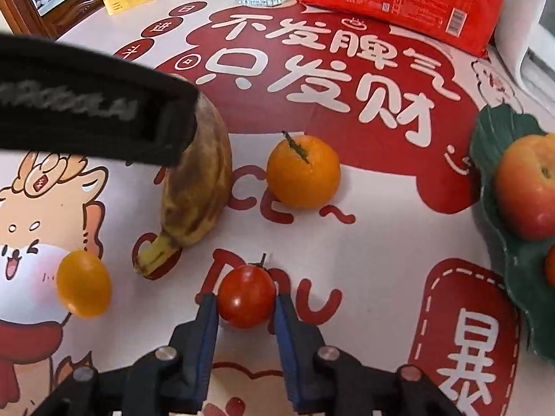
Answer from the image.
If the orange at pixel <303, 171> were picked up and set down at the banana, it would have traveled across the image to the left.
In image terms, the vertical direction the tomato at pixel <247, 295> must move to reach the orange at pixel <303, 171> is up.
The vertical direction in the picture that takes the banana to the tomato at pixel <247, 295> is down.
